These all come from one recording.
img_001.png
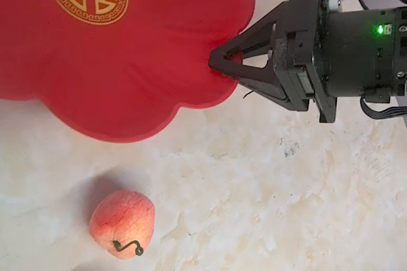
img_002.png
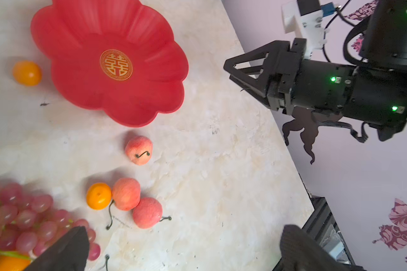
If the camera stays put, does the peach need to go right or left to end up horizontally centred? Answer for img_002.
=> Right
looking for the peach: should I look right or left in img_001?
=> Left
